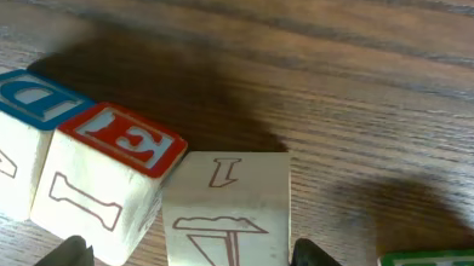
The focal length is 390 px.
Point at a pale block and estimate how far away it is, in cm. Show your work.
Position in the image: (227, 223)
Opposite edges: (163, 225), (289, 228)
Size in the image = √((289 − 163)² + (228 − 225)²) = 126 px
Physical size ≈ 3.1 cm
Distance = focal length × physical size / size in the image = 390 × 3.1 / 126 = 9.6 cm
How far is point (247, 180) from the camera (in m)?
0.102
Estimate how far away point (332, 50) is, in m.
0.106
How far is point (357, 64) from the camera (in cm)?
10.5
